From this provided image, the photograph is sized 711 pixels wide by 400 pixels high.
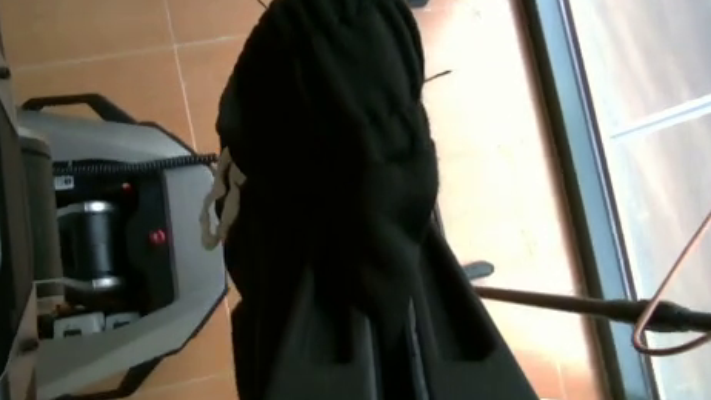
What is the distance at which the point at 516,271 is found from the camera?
1290 mm

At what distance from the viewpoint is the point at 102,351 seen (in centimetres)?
88.6

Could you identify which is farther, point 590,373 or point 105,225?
point 590,373

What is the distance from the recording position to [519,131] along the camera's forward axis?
132.3cm

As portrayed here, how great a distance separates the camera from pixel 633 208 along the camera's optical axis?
1.337 m

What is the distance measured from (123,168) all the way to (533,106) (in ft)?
3.318

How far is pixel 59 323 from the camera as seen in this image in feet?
3.099

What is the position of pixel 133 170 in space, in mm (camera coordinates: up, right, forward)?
(58, -432, 943)

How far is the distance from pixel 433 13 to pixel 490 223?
567mm

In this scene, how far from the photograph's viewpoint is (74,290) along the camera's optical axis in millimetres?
943

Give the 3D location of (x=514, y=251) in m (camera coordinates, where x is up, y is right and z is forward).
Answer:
(-0.135, 0.410, 1.294)

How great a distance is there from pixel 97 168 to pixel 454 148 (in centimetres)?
83.5

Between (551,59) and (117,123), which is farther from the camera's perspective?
(551,59)

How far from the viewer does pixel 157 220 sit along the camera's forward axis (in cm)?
94.9

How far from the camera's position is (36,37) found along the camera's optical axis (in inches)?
46.11

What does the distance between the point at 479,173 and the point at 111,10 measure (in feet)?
3.288

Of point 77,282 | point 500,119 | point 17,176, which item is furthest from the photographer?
point 500,119

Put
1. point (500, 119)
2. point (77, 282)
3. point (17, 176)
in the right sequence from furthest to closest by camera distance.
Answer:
1. point (500, 119)
2. point (77, 282)
3. point (17, 176)

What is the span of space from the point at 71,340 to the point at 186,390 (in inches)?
14.17

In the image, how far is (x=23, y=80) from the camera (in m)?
1.160

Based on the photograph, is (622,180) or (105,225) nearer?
(105,225)

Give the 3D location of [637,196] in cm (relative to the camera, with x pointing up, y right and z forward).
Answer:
(0.8, 74.9, 134.3)

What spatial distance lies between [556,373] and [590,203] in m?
0.460
